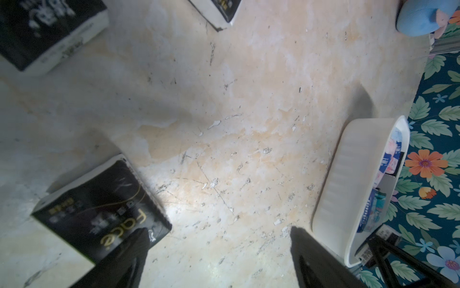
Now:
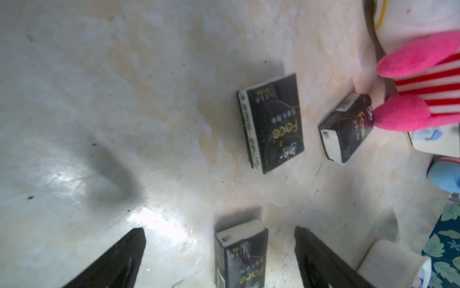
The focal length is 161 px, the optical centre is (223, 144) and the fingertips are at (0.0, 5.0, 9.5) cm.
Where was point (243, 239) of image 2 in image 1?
[70, 190]
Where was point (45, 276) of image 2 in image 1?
out of view
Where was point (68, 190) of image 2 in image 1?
out of view
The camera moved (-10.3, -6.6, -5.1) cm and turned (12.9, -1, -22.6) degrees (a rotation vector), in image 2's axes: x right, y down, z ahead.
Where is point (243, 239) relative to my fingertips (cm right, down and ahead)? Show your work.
Match in image 1: (70, 190)
Lens distortion: small
Without the rotation = (70, 190) rotated by (-12.9, 1, 22.6) degrees = (55, 163)
Parallax in x = 55 − 243 = -188 px
Pixels from centre = 55 − 223 = -168 px
Depth = (focal length × move right − pixels from centre × move ahead) ÷ parallax = (161 × (-10.3) − (-168) × (-5.1)) ÷ (-188) = (-1658.3 − 856.8) ÷ (-188) = -2515.1 ÷ (-188) = 13.4 cm
Right of the camera ≈ 1.7 cm
Down from the camera ≈ 7.4 cm
Offset = (right, down, depth) − fingertips = (1.7, 7.4, 13.4) − (0.0, 5.0, 9.5) = (1.7, 2.4, 3.9) cm
If I closed now, would that point be between the fingertips? no
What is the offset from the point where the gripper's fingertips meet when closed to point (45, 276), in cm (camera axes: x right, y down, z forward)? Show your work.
Match in image 1: out of view, so can't triangulate
Depth by eye ≈ 9.7 cm
Right of the camera ≈ -10.7 cm
Down from the camera ≈ 7.5 cm
Offset = (right, down, depth) − fingertips = (-10.7, 7.5, 9.7) − (0.0, 5.0, 9.5) = (-10.7, 2.5, 0.2) cm
If I closed now, would that point be between the fingertips? no
